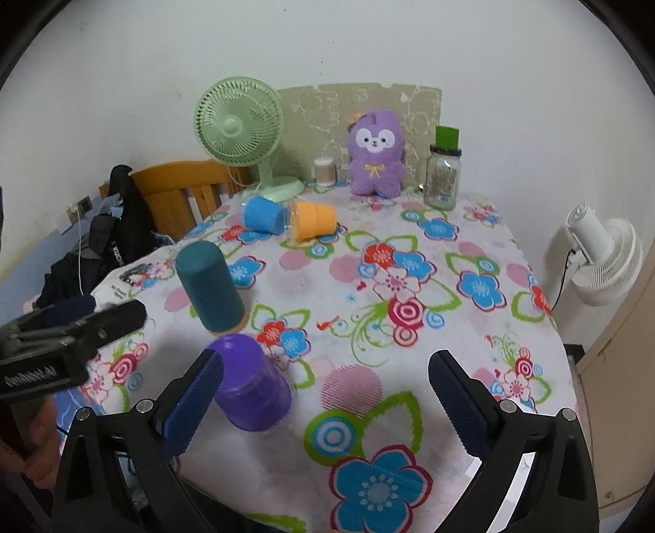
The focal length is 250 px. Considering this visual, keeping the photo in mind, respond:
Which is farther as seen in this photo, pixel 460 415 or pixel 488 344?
pixel 488 344

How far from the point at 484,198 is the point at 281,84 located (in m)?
0.632

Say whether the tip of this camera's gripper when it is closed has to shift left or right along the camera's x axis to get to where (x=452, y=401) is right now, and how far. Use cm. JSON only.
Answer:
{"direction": "right", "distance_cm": 4.7}

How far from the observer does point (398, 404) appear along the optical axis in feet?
0.685

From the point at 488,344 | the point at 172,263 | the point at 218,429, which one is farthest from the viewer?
the point at 172,263

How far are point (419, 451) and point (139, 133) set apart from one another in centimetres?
121.8

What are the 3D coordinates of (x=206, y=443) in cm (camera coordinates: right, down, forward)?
(-11.4, 15.5, 18.4)

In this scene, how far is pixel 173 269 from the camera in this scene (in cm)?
41.1

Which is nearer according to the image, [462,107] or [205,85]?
[462,107]

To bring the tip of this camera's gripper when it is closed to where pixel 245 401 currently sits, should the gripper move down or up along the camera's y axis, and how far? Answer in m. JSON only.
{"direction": "down", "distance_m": 0.051}

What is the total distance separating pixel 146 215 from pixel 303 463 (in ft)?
3.624

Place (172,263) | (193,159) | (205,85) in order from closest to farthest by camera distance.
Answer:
(172,263)
(205,85)
(193,159)

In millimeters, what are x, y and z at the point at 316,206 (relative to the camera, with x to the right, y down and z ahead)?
(-15, -123, 411)

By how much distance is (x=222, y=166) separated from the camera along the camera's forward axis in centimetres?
68.0

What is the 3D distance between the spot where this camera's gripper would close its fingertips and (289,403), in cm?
11.6

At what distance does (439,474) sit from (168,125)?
109.0 centimetres

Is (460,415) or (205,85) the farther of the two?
(205,85)

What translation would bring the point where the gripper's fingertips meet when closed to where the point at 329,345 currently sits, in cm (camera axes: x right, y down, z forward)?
(0.3, 3.5, 14.0)

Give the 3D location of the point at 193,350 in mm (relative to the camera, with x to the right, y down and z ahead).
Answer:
(-163, 87, 272)

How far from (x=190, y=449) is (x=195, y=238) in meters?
0.435

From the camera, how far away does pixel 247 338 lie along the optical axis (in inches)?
7.20

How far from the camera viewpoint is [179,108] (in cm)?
59.9

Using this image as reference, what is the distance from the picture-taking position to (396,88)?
1.547ft

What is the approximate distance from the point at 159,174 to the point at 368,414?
101.8 cm

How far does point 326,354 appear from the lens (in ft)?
0.854

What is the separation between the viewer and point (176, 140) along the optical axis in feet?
2.230

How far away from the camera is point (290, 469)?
169mm
